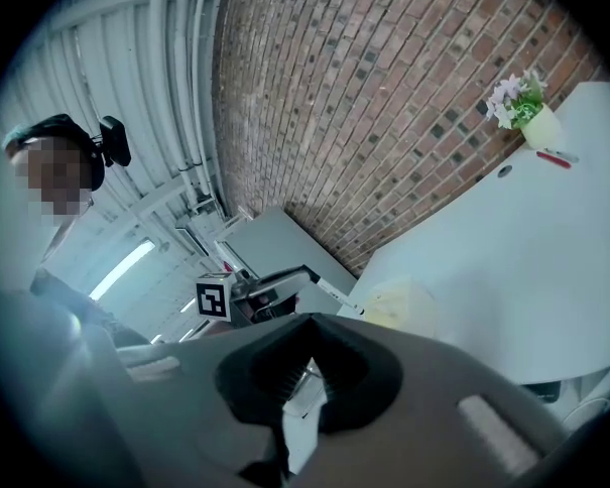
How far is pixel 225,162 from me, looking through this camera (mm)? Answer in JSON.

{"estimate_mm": 1435}

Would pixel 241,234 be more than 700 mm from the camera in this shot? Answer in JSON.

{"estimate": true}

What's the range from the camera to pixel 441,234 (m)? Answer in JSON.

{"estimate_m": 0.389}

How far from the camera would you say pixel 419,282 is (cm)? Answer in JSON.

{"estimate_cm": 35.0}

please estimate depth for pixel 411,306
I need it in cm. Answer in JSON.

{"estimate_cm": 21.9}

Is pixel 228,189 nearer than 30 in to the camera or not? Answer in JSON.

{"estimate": false}

